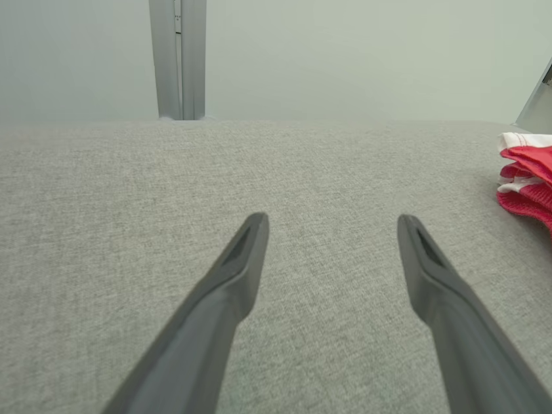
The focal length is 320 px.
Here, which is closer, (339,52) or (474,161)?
(474,161)

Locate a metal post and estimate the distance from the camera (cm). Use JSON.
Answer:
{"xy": [193, 52], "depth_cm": 53.6}

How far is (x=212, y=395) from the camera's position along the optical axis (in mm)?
69

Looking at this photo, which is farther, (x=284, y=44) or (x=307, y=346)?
(x=284, y=44)

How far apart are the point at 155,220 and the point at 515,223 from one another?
24.1 centimetres

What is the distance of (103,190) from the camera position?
7.51 inches

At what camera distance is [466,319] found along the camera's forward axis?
0.204 feet

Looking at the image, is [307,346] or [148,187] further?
[148,187]

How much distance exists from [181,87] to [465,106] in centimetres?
72.2

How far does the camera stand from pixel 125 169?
210mm

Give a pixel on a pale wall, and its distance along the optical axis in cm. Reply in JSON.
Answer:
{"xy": [394, 47], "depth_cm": 63.6}

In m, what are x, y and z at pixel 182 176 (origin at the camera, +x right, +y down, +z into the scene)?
(-0.057, -0.019, 0.211)

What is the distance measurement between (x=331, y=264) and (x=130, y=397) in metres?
0.12

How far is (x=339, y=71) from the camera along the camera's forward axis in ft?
2.07

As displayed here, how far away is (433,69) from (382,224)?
26.79 inches

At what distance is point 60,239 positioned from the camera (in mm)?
158

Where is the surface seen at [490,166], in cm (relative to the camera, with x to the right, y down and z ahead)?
(21.9, -4.2, 29.7)

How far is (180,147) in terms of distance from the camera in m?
0.25

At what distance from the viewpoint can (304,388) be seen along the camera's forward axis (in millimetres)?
113
